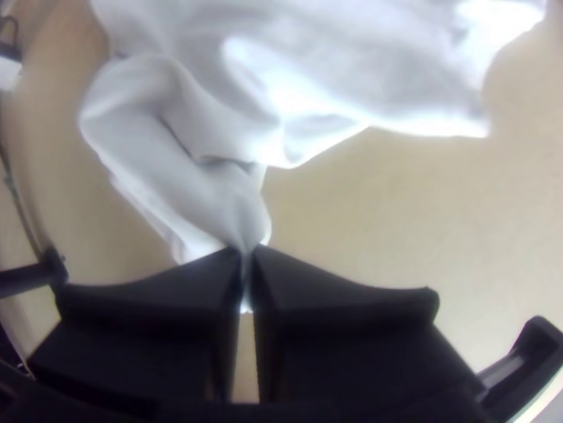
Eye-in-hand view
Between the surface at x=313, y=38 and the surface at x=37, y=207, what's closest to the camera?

the surface at x=313, y=38

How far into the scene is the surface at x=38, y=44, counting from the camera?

20.8 centimetres

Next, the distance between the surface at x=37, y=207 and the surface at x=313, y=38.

33.8 centimetres

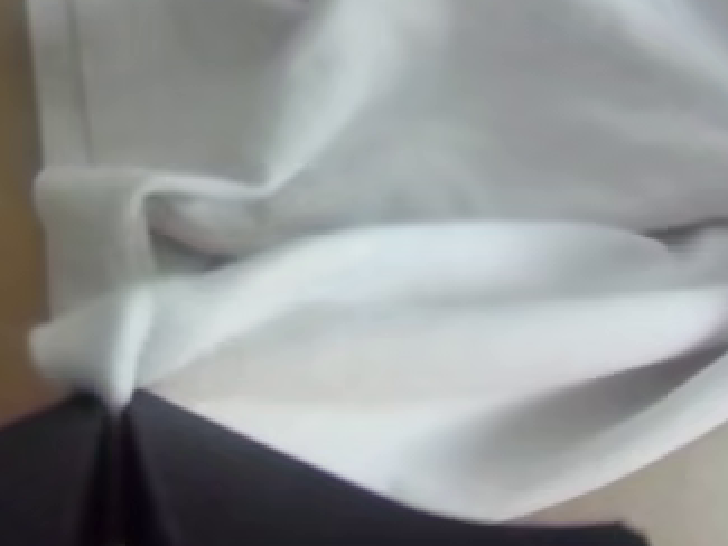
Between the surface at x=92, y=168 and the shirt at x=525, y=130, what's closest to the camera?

the surface at x=92, y=168

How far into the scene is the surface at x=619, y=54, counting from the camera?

32.2 centimetres

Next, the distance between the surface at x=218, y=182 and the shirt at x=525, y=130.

13.1 centimetres

